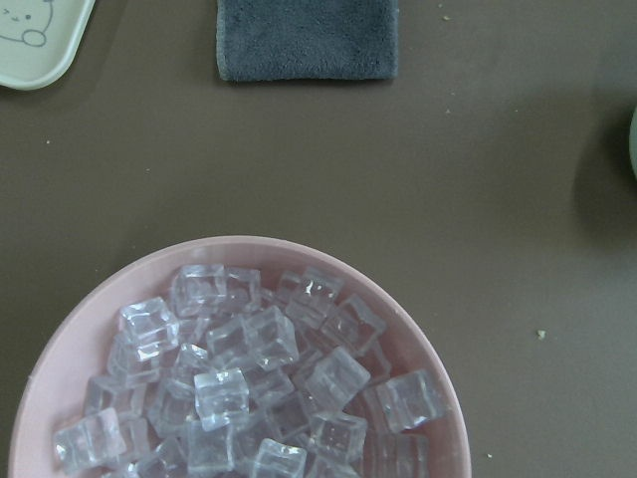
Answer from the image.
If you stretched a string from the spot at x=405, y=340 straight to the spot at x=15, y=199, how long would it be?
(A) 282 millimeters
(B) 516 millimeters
A
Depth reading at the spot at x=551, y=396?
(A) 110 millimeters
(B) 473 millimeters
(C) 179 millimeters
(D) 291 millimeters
D
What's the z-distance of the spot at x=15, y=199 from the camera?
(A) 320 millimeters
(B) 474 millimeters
A
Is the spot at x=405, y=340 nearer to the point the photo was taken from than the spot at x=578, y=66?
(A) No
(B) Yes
B
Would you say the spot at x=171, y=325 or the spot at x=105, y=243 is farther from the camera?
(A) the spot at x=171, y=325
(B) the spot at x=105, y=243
B
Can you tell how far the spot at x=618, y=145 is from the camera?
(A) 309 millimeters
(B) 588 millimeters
A
